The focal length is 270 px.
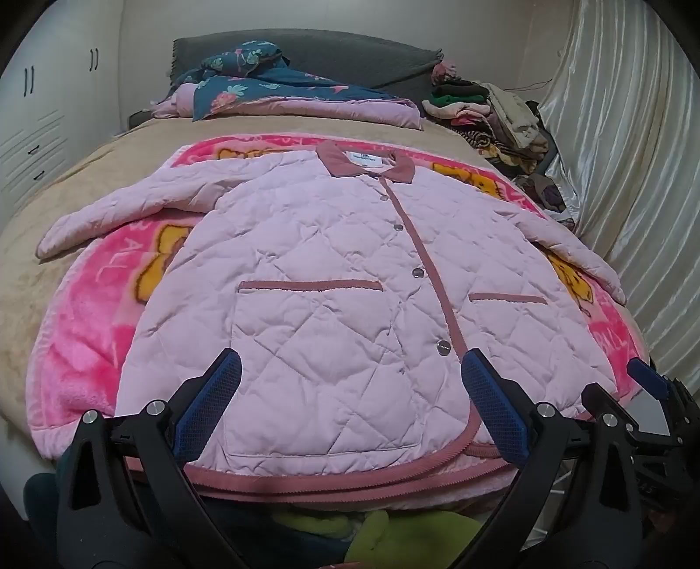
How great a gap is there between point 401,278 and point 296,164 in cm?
35.5

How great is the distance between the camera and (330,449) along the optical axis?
6.32 inches

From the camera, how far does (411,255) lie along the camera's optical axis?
329mm

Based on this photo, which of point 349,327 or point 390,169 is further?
point 390,169

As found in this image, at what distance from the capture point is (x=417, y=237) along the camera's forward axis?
0.362 meters

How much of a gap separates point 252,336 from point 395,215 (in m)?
0.285

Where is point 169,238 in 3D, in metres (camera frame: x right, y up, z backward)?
(-0.253, 0.056, -0.316)

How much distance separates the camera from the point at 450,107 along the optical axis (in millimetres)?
1441

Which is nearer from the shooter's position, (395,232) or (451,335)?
(451,335)

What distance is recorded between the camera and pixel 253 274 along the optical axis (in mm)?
277

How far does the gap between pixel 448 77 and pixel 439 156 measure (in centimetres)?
136.9

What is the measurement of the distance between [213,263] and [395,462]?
26.5cm

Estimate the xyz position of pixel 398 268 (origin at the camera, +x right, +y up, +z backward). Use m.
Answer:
(0.057, 0.011, -0.308)

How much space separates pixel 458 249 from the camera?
0.359m

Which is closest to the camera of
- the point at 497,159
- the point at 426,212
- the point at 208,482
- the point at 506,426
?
the point at 506,426

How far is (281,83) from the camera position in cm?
115.3

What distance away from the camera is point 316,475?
145mm

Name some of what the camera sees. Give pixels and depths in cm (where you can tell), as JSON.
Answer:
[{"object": "pink cartoon blanket", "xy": [88, 350]}, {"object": "pale pink quilted jacket", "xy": [333, 272], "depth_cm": 29.6}, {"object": "folded blue floral quilt", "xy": [280, 92], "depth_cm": 108.9}]
